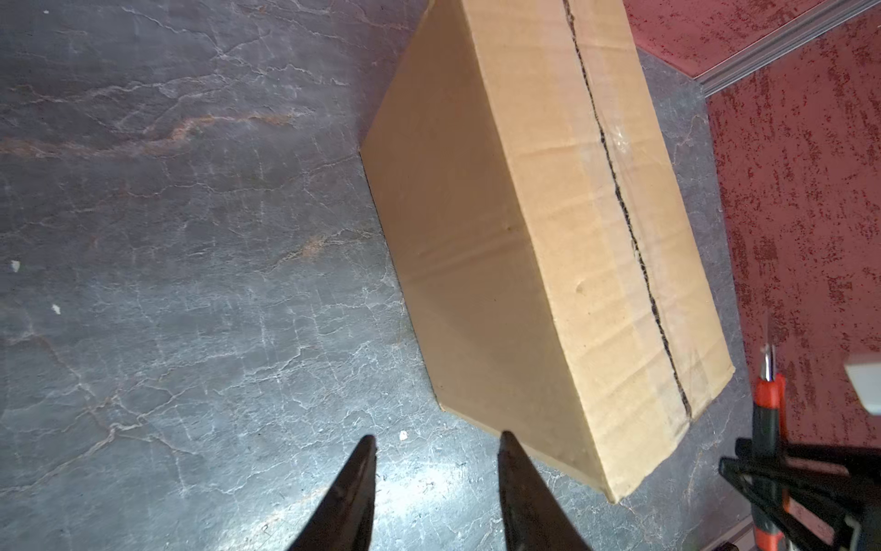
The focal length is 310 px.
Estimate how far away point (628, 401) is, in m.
0.14
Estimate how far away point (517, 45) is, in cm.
14.2
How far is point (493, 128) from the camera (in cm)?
13.2
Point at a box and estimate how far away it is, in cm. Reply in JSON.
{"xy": [549, 228], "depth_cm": 13.5}
